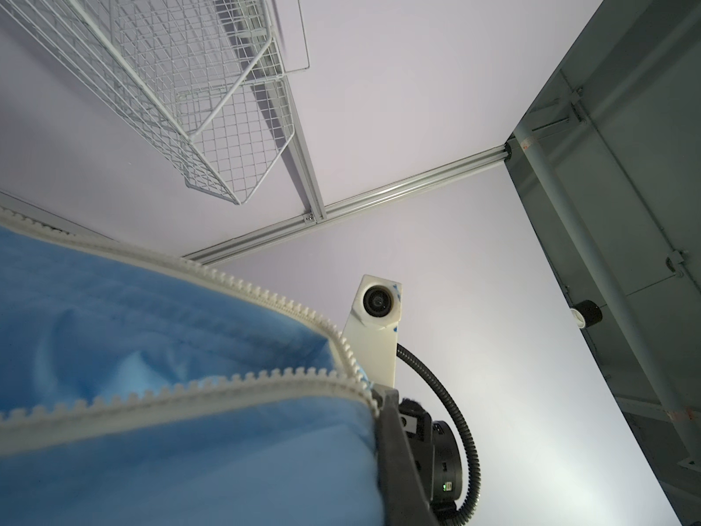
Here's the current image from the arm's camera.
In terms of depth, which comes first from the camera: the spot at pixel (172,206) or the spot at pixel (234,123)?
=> the spot at pixel (234,123)
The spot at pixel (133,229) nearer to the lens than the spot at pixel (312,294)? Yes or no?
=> yes
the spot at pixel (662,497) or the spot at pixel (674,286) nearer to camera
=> the spot at pixel (662,497)
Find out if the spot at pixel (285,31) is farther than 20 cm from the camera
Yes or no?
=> yes
